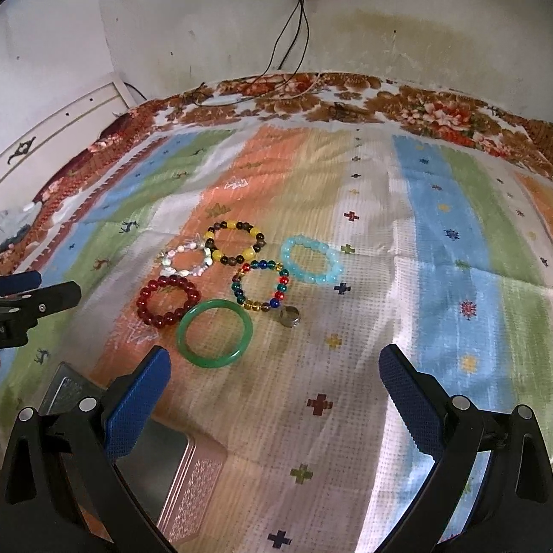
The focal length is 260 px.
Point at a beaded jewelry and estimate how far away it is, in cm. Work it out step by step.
Position in the image: (335, 269)
Edges: (280, 250), (342, 271)
Size in pixels = sqrt((342 - 280)**2 + (271 - 250)**2) = 65 px
Physical size ~ 7.3 cm
Distance from the camera = focal length * physical size / size in pixels = 260 * 7.3 / 65 = 29.2 cm
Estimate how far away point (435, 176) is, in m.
0.382
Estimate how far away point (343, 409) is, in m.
0.181
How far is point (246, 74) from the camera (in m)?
0.783
